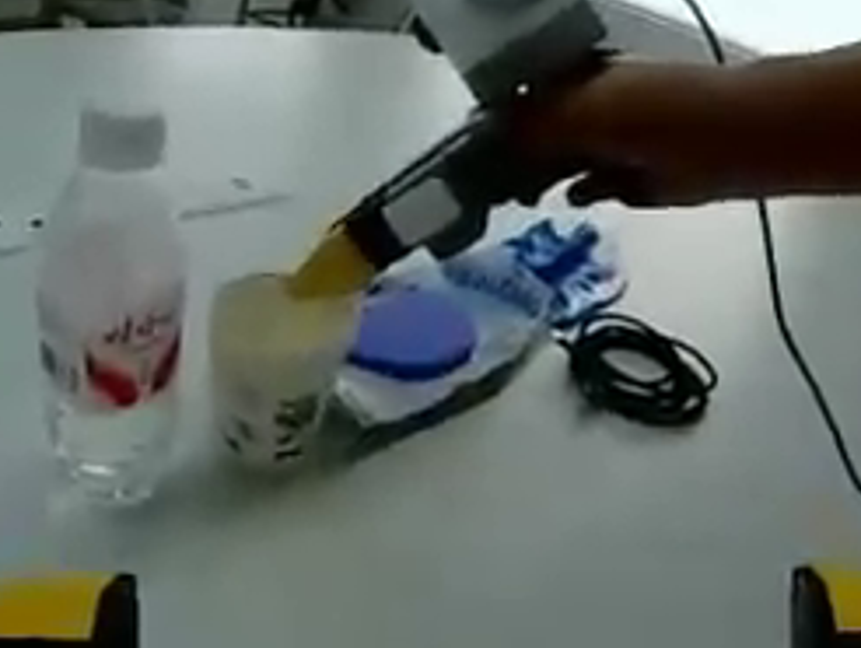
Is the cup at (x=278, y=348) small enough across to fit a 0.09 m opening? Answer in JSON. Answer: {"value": true}
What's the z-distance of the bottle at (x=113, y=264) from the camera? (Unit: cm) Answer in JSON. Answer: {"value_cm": 24.0}
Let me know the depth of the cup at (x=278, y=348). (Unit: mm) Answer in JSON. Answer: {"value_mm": 305}
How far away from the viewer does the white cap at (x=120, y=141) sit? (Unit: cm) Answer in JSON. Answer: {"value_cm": 22.8}
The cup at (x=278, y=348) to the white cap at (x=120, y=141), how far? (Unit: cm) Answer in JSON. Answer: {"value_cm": 11.6}
